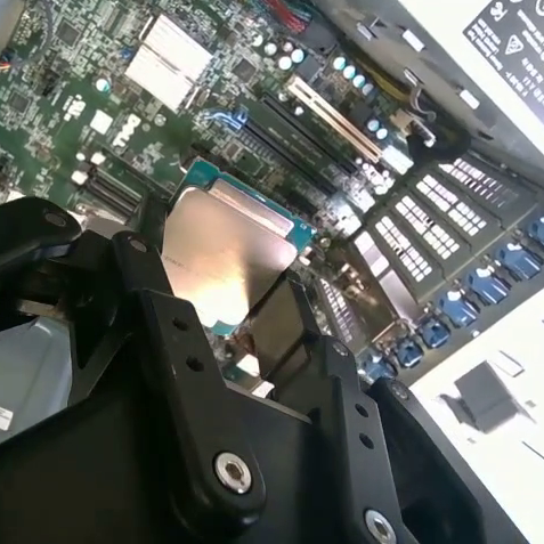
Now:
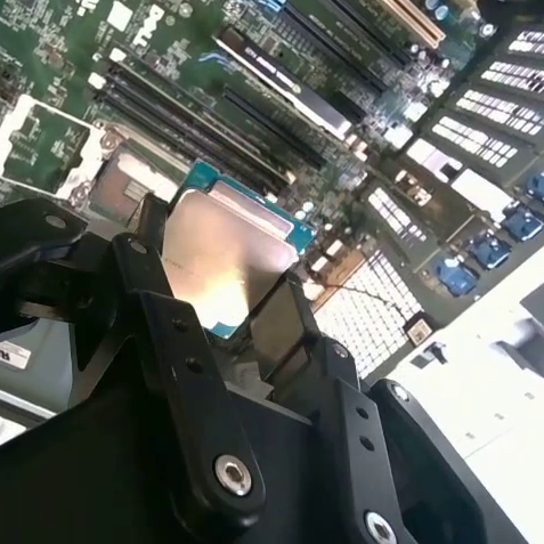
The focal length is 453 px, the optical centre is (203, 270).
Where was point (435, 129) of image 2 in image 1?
[377, 226]
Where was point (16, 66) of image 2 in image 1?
[8, 158]
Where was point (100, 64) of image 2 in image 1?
[83, 164]
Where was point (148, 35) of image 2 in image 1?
[126, 138]
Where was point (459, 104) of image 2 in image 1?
[397, 207]
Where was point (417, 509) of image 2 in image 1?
on the gripper
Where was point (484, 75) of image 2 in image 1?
[418, 185]
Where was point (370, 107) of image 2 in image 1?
[322, 203]
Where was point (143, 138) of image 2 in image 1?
[119, 219]
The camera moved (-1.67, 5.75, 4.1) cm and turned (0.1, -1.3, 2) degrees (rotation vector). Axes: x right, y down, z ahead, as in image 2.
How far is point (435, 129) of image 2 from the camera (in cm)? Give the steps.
Match in image 1: (377, 226)
Lens distortion: small
Corrected for the turn = (377, 226) rotated by (-0.1, 1.3, -2) degrees = (387, 220)
Shift in y = 220 − 129 = 91 px
Pixels from centre = 220 − 270 = -50 px
Depth = (focal length × move down − pixels from centre × move ahead) ÷ shift = (453 × 5.75 − (-50) × 4.1) ÷ 91 = (2604.75 − (-205)) ÷ 91 = 2809.75 ÷ 91 = 30.9 cm
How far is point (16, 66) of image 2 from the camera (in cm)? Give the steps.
Match in image 1: (8, 158)
Lens distortion: small
Corrected for the turn = (8, 158) rotated by (-0.1, 1.3, -2) degrees = (16, 167)
Shift in y = 167 − 66 = 101 px
Pixels from centre = 167 − 270 = -103 px
Depth = (focal length × move down − pixels from centre × move ahead) ÷ shift = (453 × 5.75 − (-103) × 4.1) ÷ 101 = (2604.75 − (-422.3)) ÷ 101 = 3027.05 ÷ 101 = 30.0 cm
